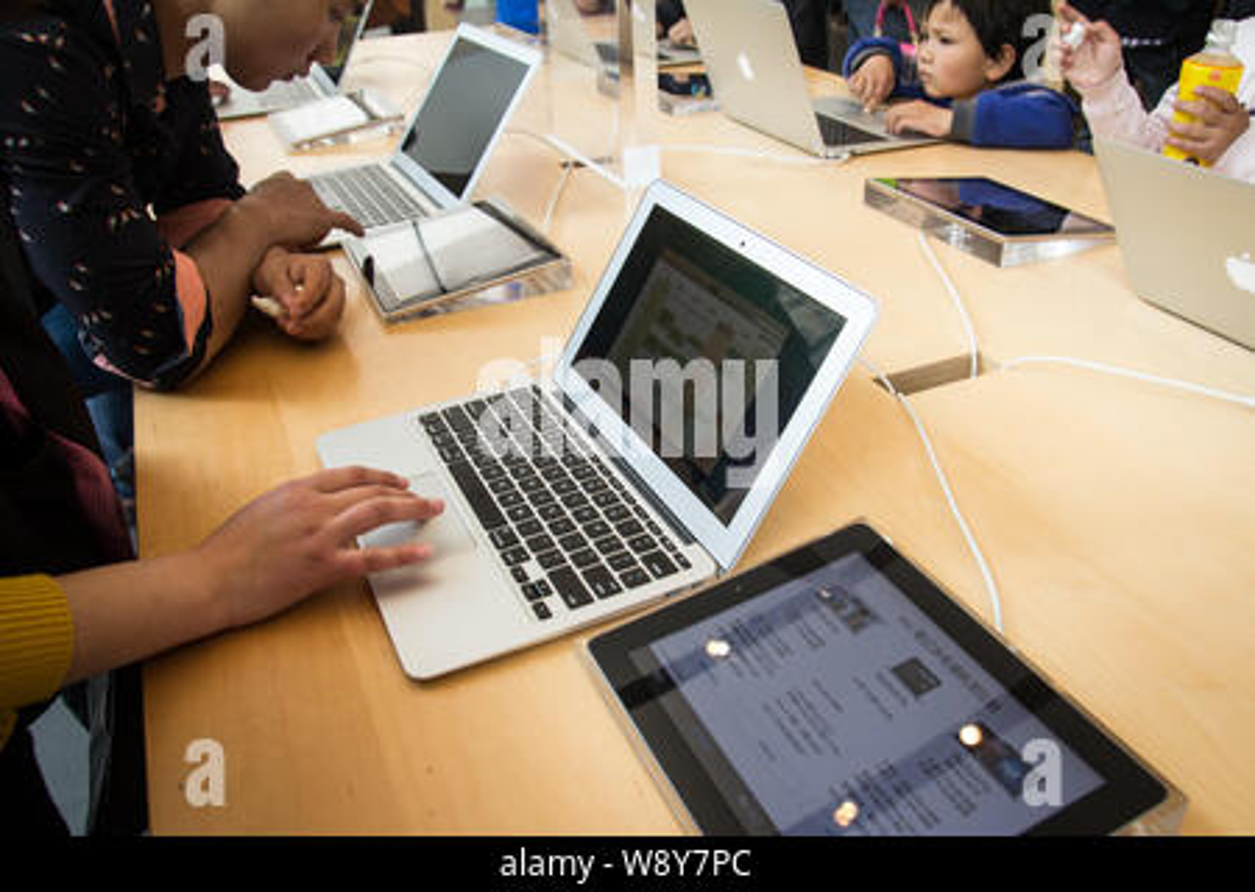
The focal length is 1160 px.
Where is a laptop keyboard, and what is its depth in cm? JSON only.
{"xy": [548, 503], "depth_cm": 61.8}
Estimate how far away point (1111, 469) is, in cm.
64.9
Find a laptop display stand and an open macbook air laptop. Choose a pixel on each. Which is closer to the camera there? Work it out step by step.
Laptop display stand: pixel (977, 235), depth ≈ 90.2 cm
Open macbook air laptop: pixel (614, 444), depth ≈ 65.0 cm
Depths: 65.0 < 90.2
Answer: open macbook air laptop
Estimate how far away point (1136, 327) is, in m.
0.79
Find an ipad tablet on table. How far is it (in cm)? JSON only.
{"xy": [863, 712], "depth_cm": 49.3}
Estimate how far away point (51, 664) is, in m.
0.53
